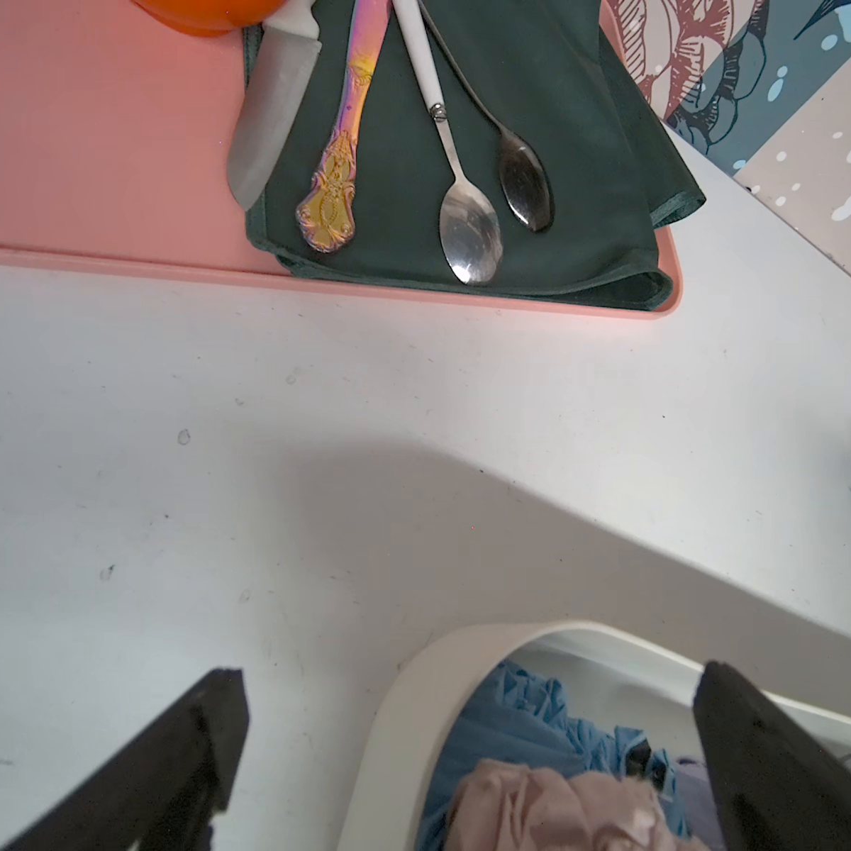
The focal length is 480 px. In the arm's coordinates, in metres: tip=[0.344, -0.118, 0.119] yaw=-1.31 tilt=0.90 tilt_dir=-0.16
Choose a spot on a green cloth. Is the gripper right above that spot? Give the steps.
Green cloth: at (535, 54)
Where the gripper would land: (348, 640)
Offset right in the image ≈ 0.088 m
Offset up in the image ≈ 0.317 m
Image right, in the arm's axes = (cos(yaw), sin(yaw)) = (cos(-1.31), sin(-1.31)) = (0.258, -0.966)
Image up, in the arm's axes = (-sin(yaw), cos(yaw)) = (0.966, 0.258)
Move = offset right * image right + offset up * image up = 0.088 * (0.258, -0.966) + 0.317 * (0.966, 0.258) = (0.329, -0.003) m
Target = tip + move = (0.344, -0.118) + (0.329, -0.003) = (0.673, -0.121) m
Length of the move = sqrt(0.329^2 + (-0.003)^2) = 0.329 m
Lined up (within 0.02 m)? 0.329 >= 0.02, so no
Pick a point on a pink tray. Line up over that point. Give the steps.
Pink tray: at (43, 119)
Where the gripper would land: (348, 640)
Offset right in the image ≈ -0.132 m
Offset up in the image ≈ 0.178 m
Image right, in the arm's axes = (cos(yaw), sin(yaw)) = (cos(-1.31), sin(-1.31)) = (0.258, -0.966)
Image up, in the arm's axes = (-sin(yaw), cos(yaw)) = (0.966, 0.258)
Move = offset right * image right + offset up * image up = -0.132 * (0.258, -0.966) + 0.178 * (0.966, 0.258) = (0.138, 0.173) m
Target = tip + move = (0.344, -0.118) + (0.138, 0.173) = (0.482, 0.055) m
Length of the move = sqrt(0.138^2 + 0.173^2) = 0.221 m
Lined up before the move (within 0.02 m)? 0.221 >= 0.02, so no
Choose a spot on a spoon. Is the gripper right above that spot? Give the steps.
Spoon: at (469, 223)
Where the gripper would land: (348, 640)
Offset right in the image ≈ 0.046 m
Offset up in the image ≈ 0.188 m
Image right, in the arm's axes = (cos(yaw), sin(yaw)) = (cos(-1.31), sin(-1.31)) = (0.258, -0.966)
Image up, in the arm's axes = (-sin(yaw), cos(yaw)) = (0.966, 0.258)
Move = offset right * image right + offset up * image up = 0.046 * (0.258, -0.966) + 0.188 * (0.966, 0.258) = (0.193, 0.004) m
Target = tip + move = (0.344, -0.118) + (0.193, 0.004) = (0.537, -0.114) m
Length of the move = sqrt(0.193^2 + 0.004^2) = 0.193 m
Lined up (within 0.02 m)? 0.193 >= 0.02, so no
